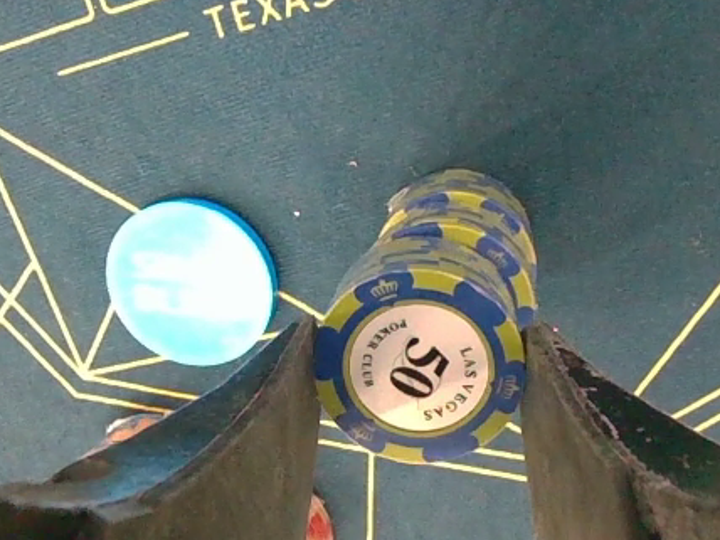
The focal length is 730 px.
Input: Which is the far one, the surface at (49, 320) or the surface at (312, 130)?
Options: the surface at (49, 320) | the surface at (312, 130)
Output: the surface at (49, 320)
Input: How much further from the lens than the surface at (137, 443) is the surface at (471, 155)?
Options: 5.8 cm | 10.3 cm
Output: 10.3 cm
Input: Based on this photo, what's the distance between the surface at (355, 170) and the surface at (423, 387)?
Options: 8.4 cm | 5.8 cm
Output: 8.4 cm
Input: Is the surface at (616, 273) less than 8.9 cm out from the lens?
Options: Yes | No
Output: No
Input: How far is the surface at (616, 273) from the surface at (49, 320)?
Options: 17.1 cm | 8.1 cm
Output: 17.1 cm
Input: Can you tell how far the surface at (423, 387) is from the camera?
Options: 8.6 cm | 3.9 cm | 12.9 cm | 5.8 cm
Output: 12.9 cm
